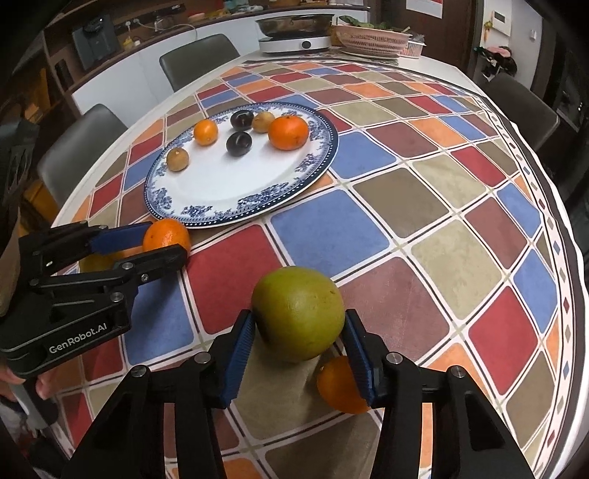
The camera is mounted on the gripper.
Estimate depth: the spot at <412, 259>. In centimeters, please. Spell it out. Fifteen centimetres.
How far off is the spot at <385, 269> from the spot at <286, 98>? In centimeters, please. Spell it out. Thirty-one centimetres.
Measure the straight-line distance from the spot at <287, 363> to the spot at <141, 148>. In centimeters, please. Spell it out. Thirty-nine centimetres.
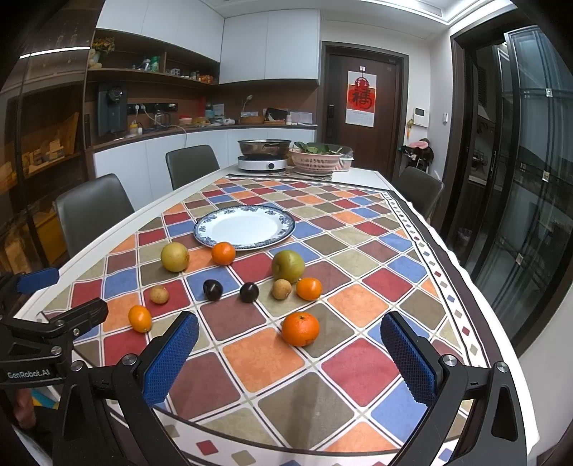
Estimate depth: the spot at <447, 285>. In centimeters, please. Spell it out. Thirty-two centimetres.
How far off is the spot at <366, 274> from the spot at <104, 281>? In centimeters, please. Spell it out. Forty-six centimetres.
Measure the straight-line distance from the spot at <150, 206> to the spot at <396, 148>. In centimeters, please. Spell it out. Two hundred forty-six centimetres.
